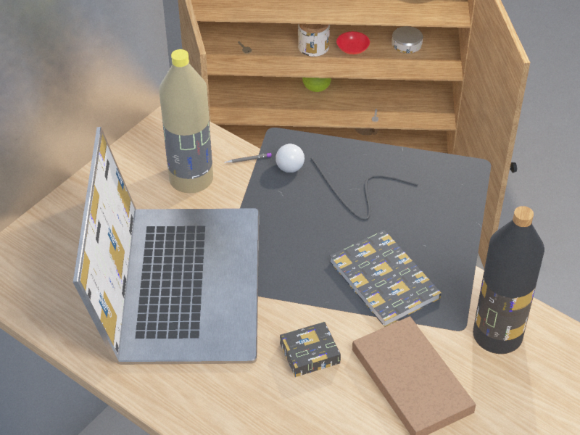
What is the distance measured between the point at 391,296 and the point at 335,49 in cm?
130.1

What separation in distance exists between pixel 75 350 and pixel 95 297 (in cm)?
15.9

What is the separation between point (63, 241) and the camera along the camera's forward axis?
2.174 metres

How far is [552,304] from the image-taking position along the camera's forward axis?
3.063m

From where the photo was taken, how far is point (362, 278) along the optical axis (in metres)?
2.087

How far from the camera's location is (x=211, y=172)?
225.9 centimetres

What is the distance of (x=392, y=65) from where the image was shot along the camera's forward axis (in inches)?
124.42

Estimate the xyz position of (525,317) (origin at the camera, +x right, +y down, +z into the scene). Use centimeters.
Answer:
(39.5, 16.7, 193.7)

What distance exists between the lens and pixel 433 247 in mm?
2160

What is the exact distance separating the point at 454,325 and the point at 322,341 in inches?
9.53

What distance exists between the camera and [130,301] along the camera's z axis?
6.753 ft

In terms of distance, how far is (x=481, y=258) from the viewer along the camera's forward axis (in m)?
3.155

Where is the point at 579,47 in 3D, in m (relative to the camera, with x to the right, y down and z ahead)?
(0.953, -0.559, 3.792)

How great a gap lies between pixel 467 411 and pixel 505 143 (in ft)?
3.510

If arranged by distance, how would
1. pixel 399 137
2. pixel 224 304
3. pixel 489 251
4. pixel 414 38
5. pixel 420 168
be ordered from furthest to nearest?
pixel 399 137, pixel 414 38, pixel 420 168, pixel 224 304, pixel 489 251

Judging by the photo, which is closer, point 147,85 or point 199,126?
point 199,126

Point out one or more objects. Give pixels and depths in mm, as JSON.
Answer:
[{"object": "box", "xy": [413, 378], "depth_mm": 1928}]

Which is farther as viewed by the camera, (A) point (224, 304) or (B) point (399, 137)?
(B) point (399, 137)
